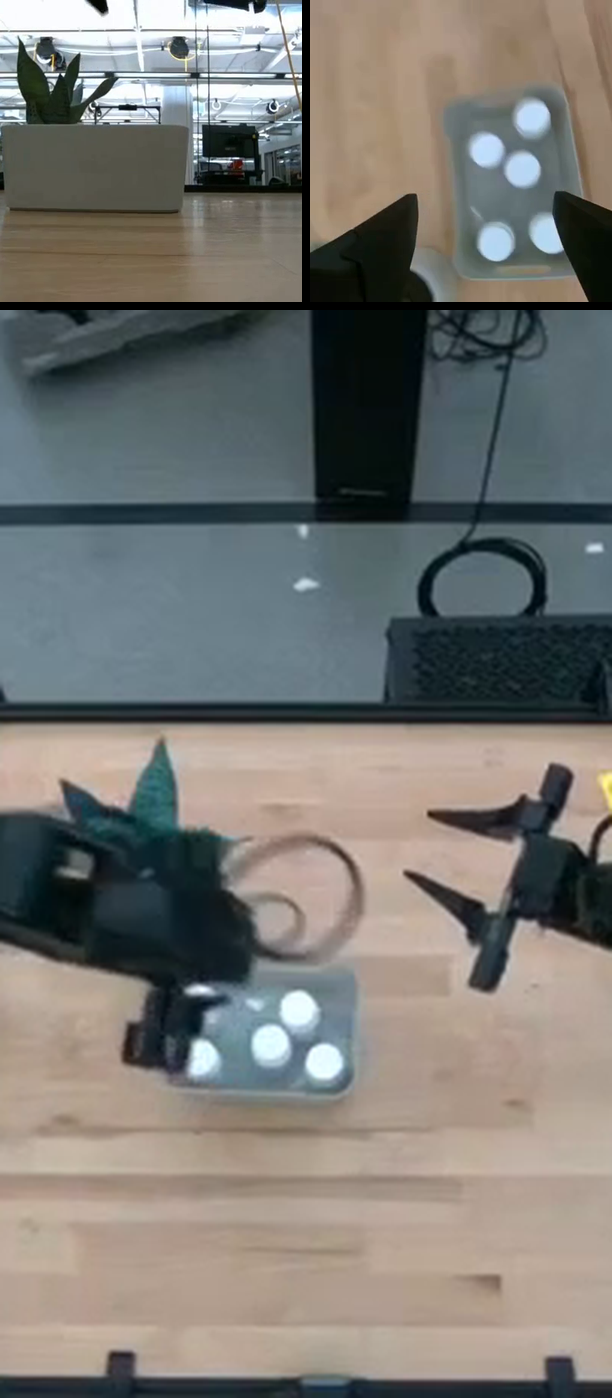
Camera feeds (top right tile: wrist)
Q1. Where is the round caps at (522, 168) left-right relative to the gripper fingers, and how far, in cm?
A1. Probably 5.6 cm right.

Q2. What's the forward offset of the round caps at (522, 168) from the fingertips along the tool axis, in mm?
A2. The round caps at (522, 168): 167 mm.

